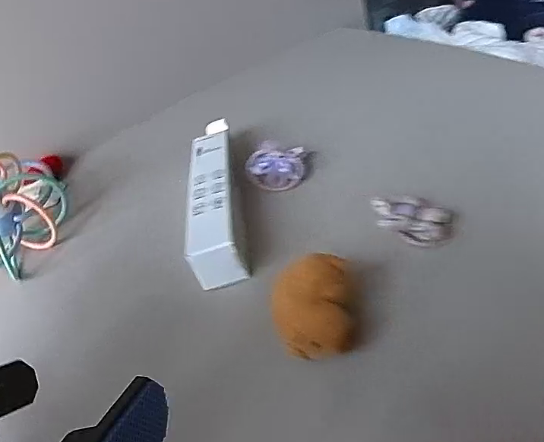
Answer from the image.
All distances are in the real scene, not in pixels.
Going straight from the point at x=260, y=179 to the point at x=371, y=158 covers 3 inches.
Going straight from the point at x=119, y=120 to the point at x=400, y=173 covers 13 inches.
Going straight from the point at x=469, y=71 to the point at x=59, y=238 covers 15 inches.
In this image, the depth of the point at x=532, y=229 is roughly 8 inches.
The point at x=469, y=71 is at a depth of 15 inches.
Of the point at x=59, y=238 and the point at x=400, y=173, the one sitting further away is the point at x=59, y=238.
